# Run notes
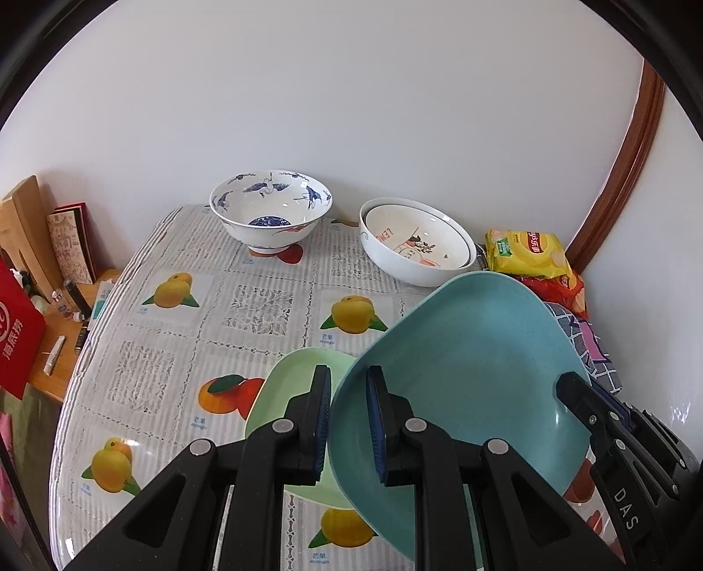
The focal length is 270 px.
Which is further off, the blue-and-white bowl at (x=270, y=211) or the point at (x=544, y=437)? The blue-and-white bowl at (x=270, y=211).
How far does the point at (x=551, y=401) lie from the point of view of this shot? 13.0 centimetres.
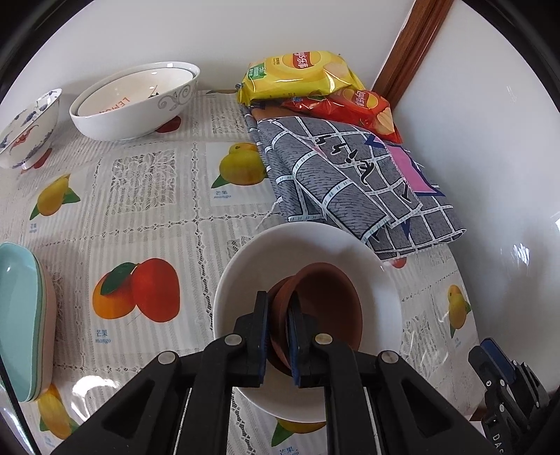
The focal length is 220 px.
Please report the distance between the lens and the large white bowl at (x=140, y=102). 15.3 centimetres.
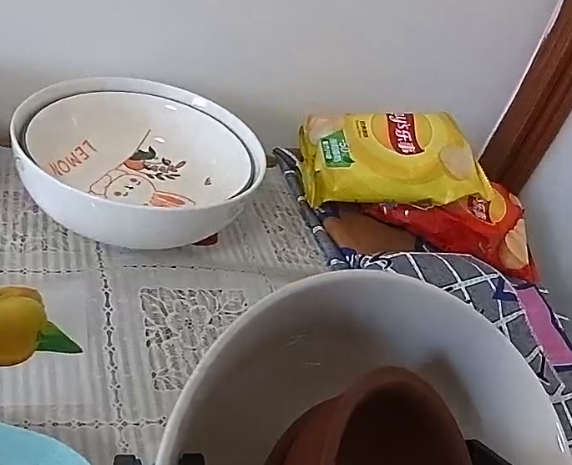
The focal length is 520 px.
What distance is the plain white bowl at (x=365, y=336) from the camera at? 13.8 centimetres.
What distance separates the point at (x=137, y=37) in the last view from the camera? 44.3 centimetres.
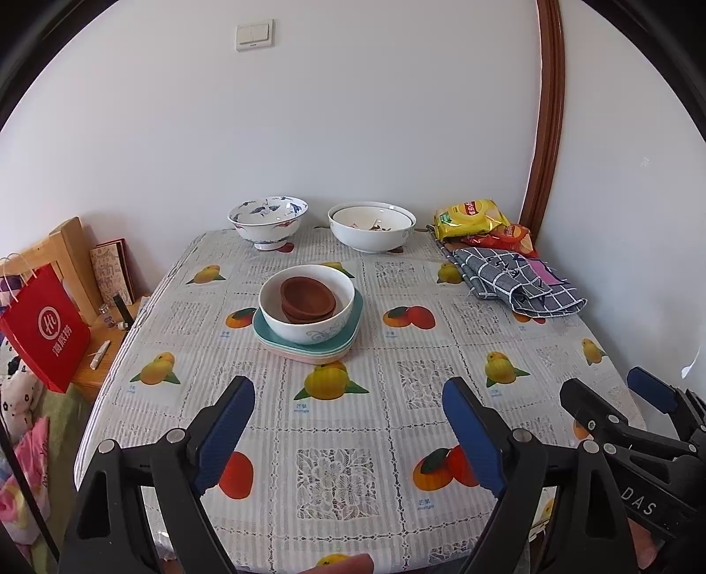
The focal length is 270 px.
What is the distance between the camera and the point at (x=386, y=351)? 36.9 centimetres.
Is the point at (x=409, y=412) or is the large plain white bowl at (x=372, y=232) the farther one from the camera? The large plain white bowl at (x=372, y=232).
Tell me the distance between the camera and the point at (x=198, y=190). 59.5 centimetres.
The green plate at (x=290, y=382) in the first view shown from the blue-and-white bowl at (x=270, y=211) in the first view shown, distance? 30.4 centimetres.
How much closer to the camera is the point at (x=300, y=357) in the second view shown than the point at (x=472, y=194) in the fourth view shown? 60.8 centimetres.
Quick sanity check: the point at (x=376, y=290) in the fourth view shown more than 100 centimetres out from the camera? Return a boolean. False
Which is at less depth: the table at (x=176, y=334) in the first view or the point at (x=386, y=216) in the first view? The table at (x=176, y=334) in the first view.
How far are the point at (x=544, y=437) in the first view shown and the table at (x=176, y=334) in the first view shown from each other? 36.7 centimetres.
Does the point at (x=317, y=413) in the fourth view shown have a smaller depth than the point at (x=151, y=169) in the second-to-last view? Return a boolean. True
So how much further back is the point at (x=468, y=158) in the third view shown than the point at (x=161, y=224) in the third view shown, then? 15.1 centimetres.
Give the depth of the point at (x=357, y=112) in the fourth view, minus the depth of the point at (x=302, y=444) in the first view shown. 45.7 centimetres.
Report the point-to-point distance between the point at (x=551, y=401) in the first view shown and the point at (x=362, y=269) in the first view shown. 32.5 centimetres.
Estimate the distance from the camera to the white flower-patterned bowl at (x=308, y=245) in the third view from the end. 14.5 centimetres.
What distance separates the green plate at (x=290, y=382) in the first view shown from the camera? 25.4 centimetres.
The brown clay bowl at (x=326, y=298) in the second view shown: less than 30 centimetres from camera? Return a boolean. True
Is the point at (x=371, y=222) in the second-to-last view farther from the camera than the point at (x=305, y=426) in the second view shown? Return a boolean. True
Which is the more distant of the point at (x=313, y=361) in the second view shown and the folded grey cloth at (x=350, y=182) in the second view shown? The folded grey cloth at (x=350, y=182) in the second view shown.
